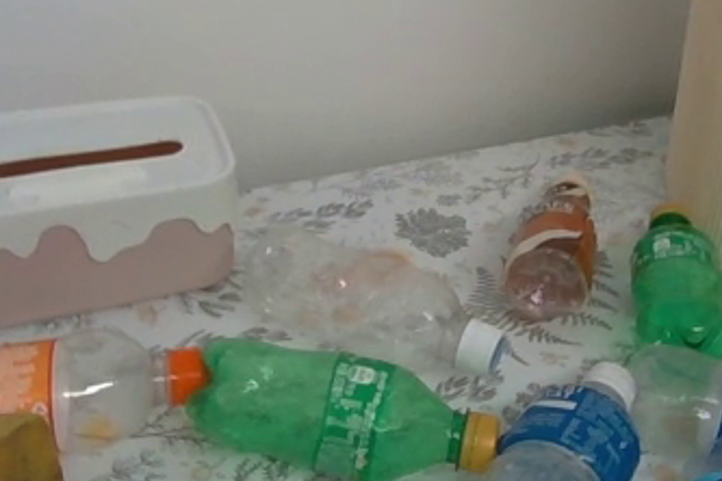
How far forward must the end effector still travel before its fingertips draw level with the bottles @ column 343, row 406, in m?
0.258 m
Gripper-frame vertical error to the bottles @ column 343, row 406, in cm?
Down by 23.4 cm
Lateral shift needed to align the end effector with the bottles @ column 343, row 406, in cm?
Left by 5.9 cm
